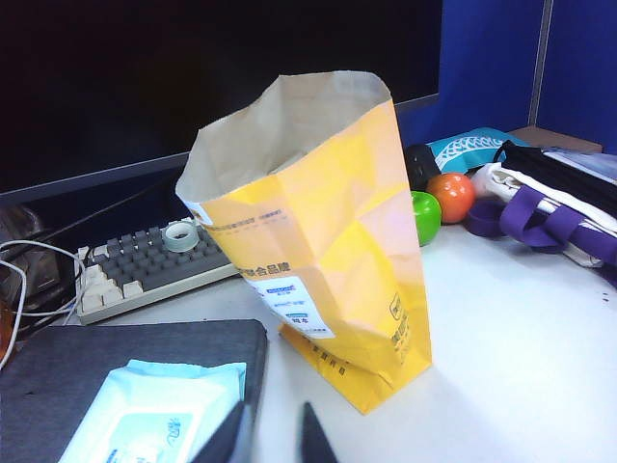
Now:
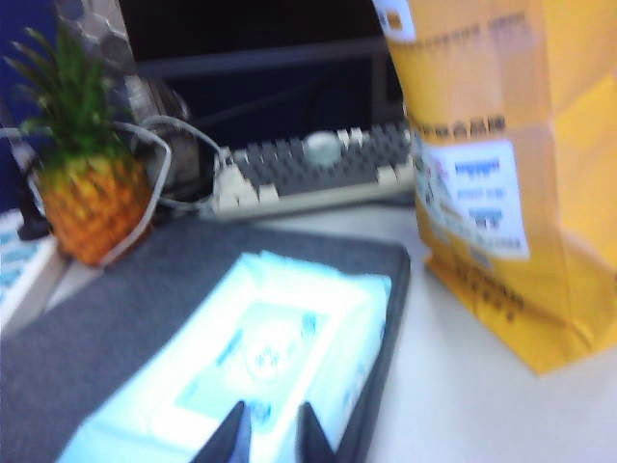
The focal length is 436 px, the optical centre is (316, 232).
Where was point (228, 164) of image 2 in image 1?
[89, 265]
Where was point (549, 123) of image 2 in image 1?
[315, 265]
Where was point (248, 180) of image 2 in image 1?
[111, 279]
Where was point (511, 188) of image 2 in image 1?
[308, 300]
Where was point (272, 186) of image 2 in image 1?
[136, 282]
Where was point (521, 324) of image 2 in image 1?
[349, 376]
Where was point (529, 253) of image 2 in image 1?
[334, 334]
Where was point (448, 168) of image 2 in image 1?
[263, 292]
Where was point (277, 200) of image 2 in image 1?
[141, 293]
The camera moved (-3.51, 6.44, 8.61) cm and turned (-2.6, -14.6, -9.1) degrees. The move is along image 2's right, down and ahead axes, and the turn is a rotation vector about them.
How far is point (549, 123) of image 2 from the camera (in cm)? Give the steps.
Match in image 1: (315, 265)
Lens distortion: small
Without the rotation = (315, 265) rotated by (2.6, 14.6, 9.1) degrees = (424, 254)
Parallax in y = 254 − 123 = 131 px
Pixels from centre = 254 − 232 = 22 px
Depth = (focal length × move down − pixels from centre × move ahead) ÷ parallax = (436 × 6.44 − 22 × 8.61) ÷ 131 = (2807.84 − 189.42) ÷ 131 = 2618.42 ÷ 131 = 20.0 cm
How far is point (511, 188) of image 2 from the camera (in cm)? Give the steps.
Match in image 1: (308, 300)
Lens distortion: small
Without the rotation = (308, 300) rotated by (2.6, 14.6, 9.1) degrees = (411, 288)
Parallax in x = 411 − 511 = -100 px
Pixels from centre = 411 − 316 = 95 px
Depth = (focal length × move right − pixels from centre × move ahead) ÷ parallax = (436 × (-3.51) − 95 × 8.61) ÷ (-100) = (-1530.36 − 817.95) ÷ (-100) = -2348.31 ÷ (-100) = 23.5 cm
